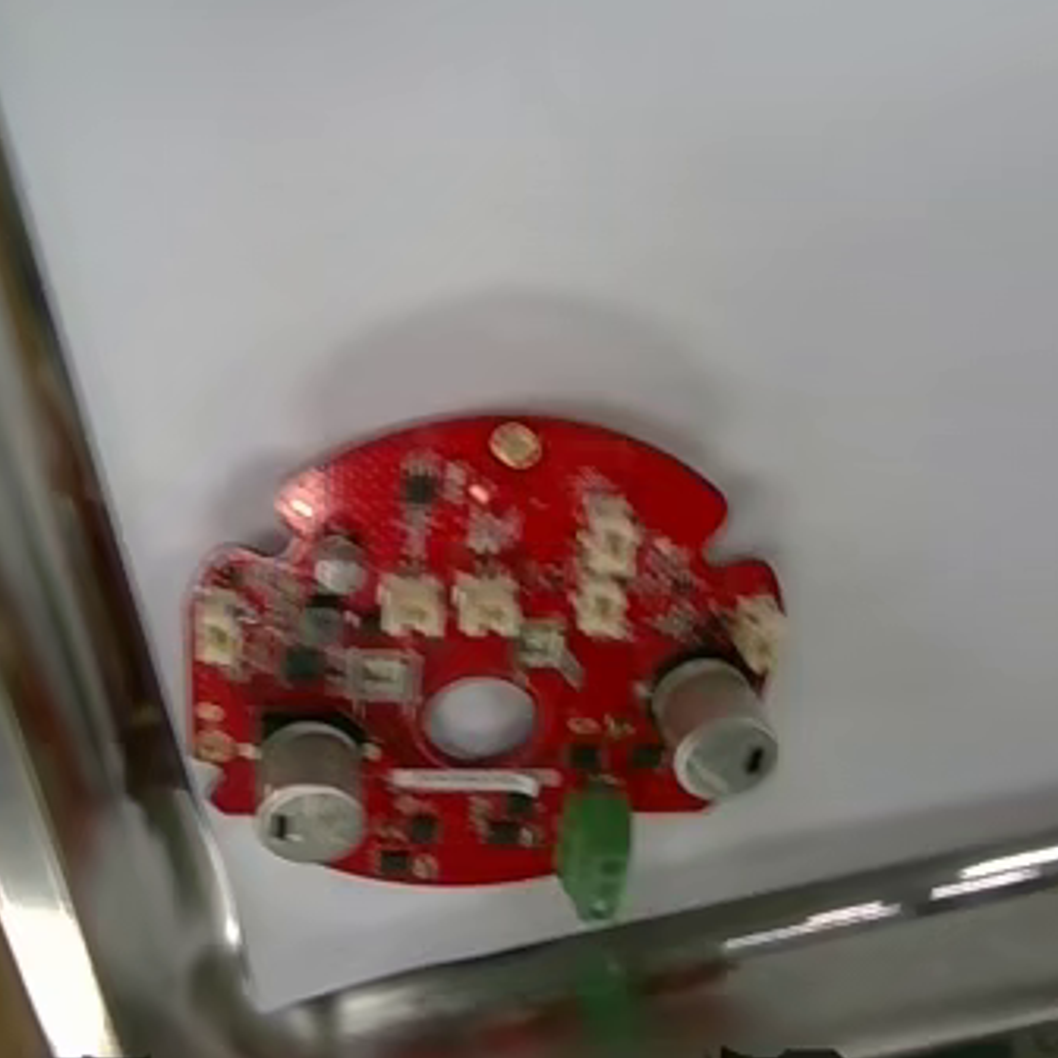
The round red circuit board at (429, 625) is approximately 3.4 inches in width.
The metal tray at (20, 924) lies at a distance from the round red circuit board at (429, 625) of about 2.9 inches.
